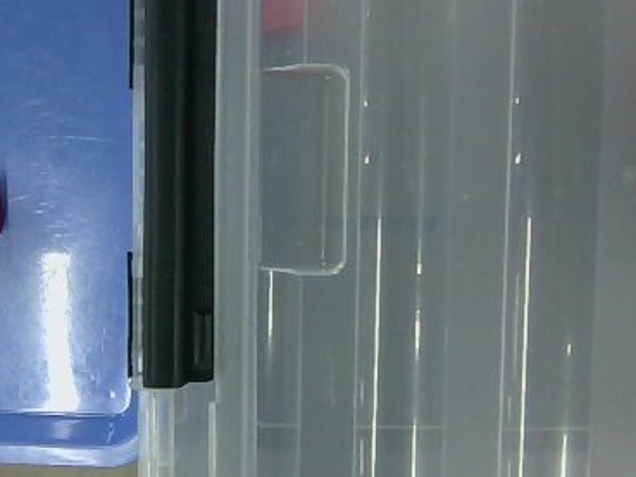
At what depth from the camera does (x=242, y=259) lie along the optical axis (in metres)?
0.330

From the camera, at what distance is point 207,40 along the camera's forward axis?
324 mm

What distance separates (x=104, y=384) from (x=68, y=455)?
1.88 inches

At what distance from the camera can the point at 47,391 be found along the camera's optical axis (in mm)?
491

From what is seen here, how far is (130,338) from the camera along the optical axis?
0.336 meters

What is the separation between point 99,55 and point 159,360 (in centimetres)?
23.8

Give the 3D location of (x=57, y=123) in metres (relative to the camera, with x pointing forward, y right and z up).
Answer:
(0.480, -0.160, 0.071)

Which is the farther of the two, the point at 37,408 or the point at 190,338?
the point at 37,408

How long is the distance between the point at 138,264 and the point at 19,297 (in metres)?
0.196

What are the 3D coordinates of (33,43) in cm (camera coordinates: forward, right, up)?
(47.7, -17.4, 11.9)

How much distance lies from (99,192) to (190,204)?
0.596 feet

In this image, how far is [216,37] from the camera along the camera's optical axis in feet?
1.064

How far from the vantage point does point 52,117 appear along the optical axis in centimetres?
48.0

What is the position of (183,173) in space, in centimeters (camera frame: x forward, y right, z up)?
(32.1, -5.5, 2.7)

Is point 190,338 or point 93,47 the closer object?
point 190,338

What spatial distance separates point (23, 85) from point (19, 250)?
0.102m

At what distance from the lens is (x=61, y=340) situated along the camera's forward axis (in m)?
0.489

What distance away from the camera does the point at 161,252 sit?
0.321m

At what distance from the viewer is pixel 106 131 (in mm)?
483

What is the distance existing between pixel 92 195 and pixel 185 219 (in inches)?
7.24
